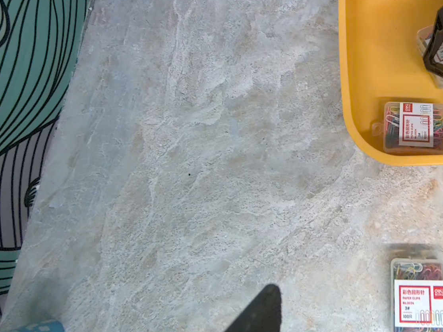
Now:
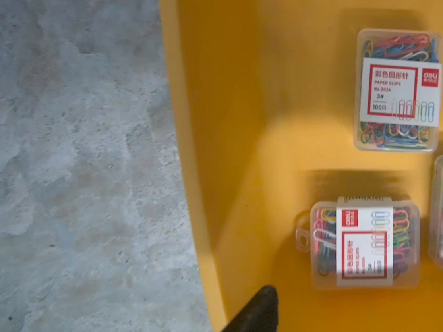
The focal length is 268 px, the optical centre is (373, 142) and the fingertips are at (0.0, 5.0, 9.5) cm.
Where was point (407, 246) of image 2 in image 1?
[442, 131]
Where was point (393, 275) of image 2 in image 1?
[433, 142]
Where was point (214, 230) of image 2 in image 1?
[352, 83]
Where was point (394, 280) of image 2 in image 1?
[434, 145]
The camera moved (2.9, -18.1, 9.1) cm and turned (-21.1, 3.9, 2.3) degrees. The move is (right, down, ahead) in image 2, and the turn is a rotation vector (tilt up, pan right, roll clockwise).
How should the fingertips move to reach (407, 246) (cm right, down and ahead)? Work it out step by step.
Match in image 1: (442, 131)
Lens distortion: small
Without the rotation = (442, 131) rotated by (21.1, -3.9, -2.3) degrees = (425, 24)
Shift in y = 24 - 246 = -222 px
Pixels from centre = 24 - 142 = -118 px
Depth = (focal length × move down - pixels from centre × move ahead) / shift = (268 × (-18.1) - (-118) × 9.1) / (-222) = (-4850.8 - (-1073.8)) / (-222) = -3777 / (-222) = 17.0 cm
Right of the camera ≈ 2.2 cm
Down from the camera ≈ 6.2 cm
From the fingertips = (right, down, depth) - fingertips = (2.2, 6.2, 17.0) - (0.0, 5.0, 9.5) = (2.2, 1.2, 7.5) cm
Between the fingers? no
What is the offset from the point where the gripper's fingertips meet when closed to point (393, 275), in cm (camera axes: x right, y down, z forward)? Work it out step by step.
Match in image 1: (433, 142)
Lens distortion: small
Without the rotation = (433, 142) rotated by (21.1, -3.9, -2.3) degrees = (415, 37)
Shift in y = 37 - 275 = -238 px
Pixels from centre = 37 - 142 = -105 px
Depth = (focal length × move down - pixels from centre × move ahead) / shift = (268 × (-18.1) - (-105) × 9.1) / (-238) = (-4850.8 - (-955.5)) / (-238) = -3895.3 / (-238) = 16.4 cm
Right of the camera ≈ 1.2 cm
Down from the camera ≈ 7.6 cm
From the fingertips = (right, down, depth) - fingertips = (1.2, 7.6, 16.4) - (0.0, 5.0, 9.5) = (1.2, 2.6, 6.9) cm
Between the fingers? no
